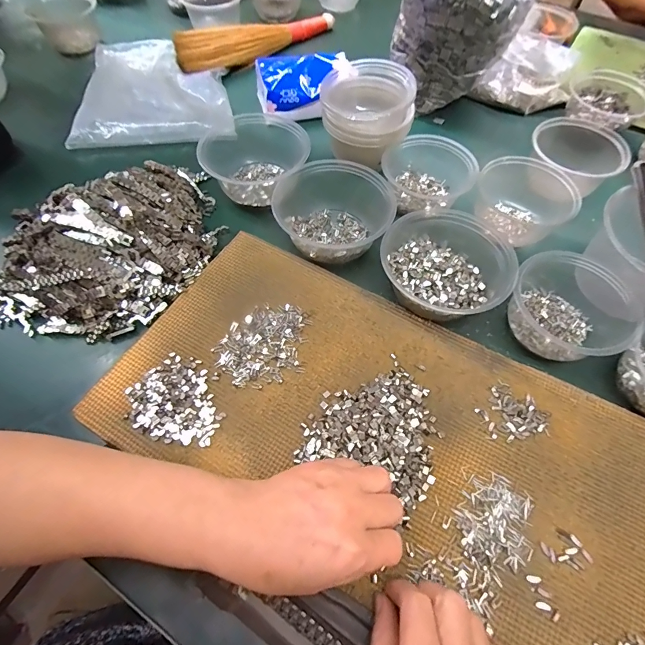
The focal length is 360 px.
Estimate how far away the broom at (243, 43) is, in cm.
63.1
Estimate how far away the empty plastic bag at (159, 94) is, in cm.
58.6
